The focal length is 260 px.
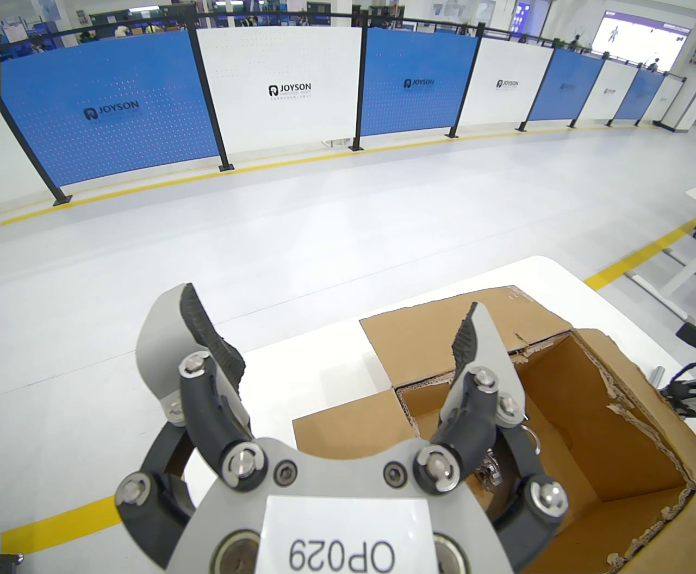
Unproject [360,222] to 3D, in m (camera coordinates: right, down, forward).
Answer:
(0.174, -0.528, 1.947)

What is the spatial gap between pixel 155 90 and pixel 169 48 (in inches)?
12.18

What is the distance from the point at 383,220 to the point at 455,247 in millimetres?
553

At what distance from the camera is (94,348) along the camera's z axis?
119.9 cm

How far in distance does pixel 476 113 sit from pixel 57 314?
445.6cm

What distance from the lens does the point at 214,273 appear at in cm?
154.9

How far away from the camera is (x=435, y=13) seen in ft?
11.112

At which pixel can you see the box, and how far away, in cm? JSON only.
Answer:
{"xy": [543, 380], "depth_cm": 43.2}

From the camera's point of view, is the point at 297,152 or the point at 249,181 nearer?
the point at 249,181

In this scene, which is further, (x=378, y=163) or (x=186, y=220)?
(x=378, y=163)

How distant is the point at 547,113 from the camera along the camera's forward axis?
140.76 inches

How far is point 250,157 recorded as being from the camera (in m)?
2.579

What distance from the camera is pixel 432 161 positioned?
2752 millimetres

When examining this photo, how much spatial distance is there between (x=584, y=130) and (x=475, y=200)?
399.4 cm

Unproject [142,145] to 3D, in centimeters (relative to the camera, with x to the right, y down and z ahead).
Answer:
(-161.7, -122.3, 205.8)

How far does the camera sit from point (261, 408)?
0.436m

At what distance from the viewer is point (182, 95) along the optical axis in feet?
6.387

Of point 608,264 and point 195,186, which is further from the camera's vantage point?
point 195,186
